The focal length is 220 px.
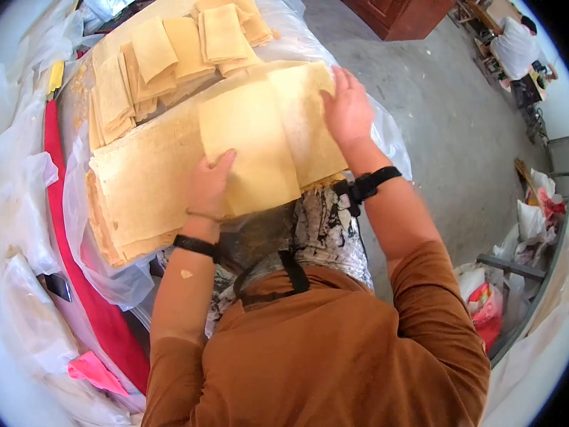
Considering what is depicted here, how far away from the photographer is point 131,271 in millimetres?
530

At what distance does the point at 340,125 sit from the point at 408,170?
0.313 meters

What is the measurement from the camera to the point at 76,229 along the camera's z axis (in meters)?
0.356

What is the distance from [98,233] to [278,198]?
1.744 ft

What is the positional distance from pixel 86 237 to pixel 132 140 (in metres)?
0.313

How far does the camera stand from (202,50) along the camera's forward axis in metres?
0.398

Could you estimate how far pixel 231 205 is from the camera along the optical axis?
1.321ft

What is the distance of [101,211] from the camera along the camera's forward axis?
443 millimetres

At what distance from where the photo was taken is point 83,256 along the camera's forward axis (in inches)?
16.31

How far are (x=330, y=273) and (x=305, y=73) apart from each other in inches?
16.79

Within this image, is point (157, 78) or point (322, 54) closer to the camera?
point (157, 78)

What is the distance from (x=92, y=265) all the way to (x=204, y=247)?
61.7 centimetres

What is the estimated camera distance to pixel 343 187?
0.372m

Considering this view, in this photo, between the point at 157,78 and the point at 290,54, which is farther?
the point at 290,54

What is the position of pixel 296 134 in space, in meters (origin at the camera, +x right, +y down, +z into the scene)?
(0.026, -0.162, 0.428)

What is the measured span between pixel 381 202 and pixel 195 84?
0.503 metres

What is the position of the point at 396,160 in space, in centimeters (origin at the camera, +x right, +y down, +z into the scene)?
(31.5, -14.7, 54.0)

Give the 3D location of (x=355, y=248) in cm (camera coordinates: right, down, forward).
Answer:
(16.1, 7.7, 47.5)

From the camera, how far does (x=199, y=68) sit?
1.339 ft

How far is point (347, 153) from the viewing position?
0.347 m
